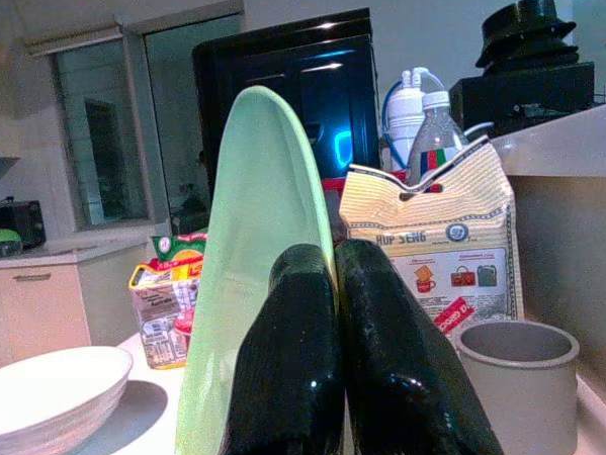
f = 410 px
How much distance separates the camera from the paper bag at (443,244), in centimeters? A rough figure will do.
Around 36 centimeters.
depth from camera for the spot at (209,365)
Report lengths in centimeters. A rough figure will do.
Around 24 centimeters.
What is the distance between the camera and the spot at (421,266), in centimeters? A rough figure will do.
Around 37 centimeters.
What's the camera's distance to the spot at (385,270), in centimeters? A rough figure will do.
Around 8 centimeters.
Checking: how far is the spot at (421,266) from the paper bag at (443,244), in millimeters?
Around 28 millimeters.
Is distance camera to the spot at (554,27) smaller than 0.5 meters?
No.
